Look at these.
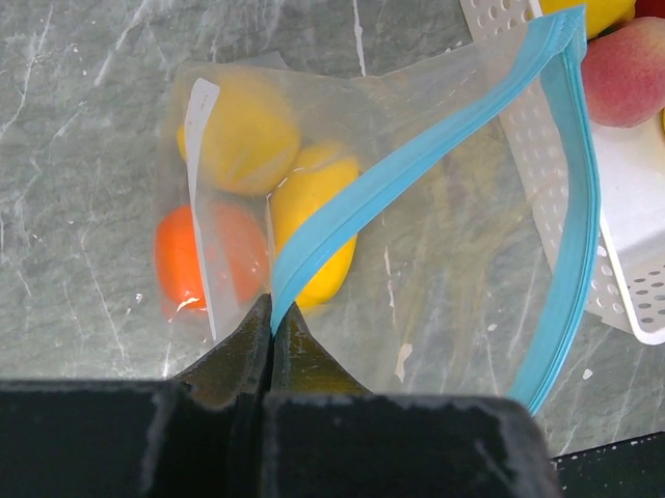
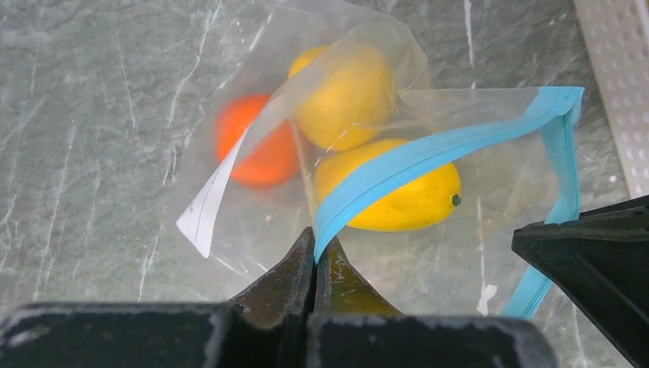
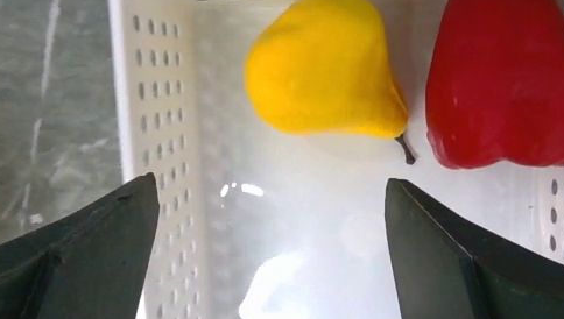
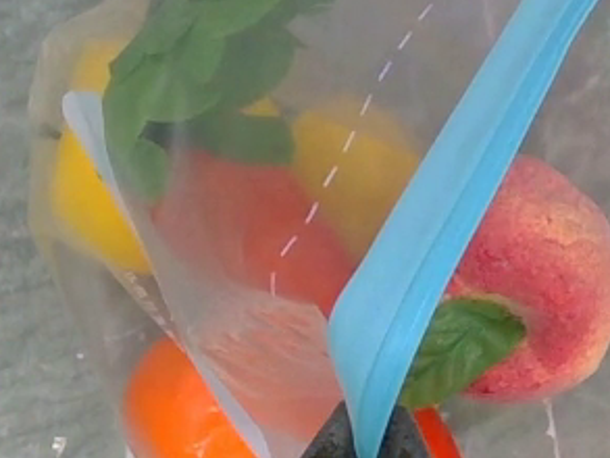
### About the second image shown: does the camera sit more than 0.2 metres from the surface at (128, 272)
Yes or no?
Yes.

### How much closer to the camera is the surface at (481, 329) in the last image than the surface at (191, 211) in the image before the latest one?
0.051 metres.

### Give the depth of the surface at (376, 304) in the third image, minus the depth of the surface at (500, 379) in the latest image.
0.059 metres.

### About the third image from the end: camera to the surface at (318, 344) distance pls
0.033 metres.

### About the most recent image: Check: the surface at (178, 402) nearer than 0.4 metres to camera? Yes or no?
Yes.

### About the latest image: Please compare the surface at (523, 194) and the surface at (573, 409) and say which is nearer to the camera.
The surface at (523, 194).

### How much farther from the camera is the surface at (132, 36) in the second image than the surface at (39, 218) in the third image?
0.049 metres.

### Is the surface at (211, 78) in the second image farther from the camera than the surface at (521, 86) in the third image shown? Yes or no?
Yes.

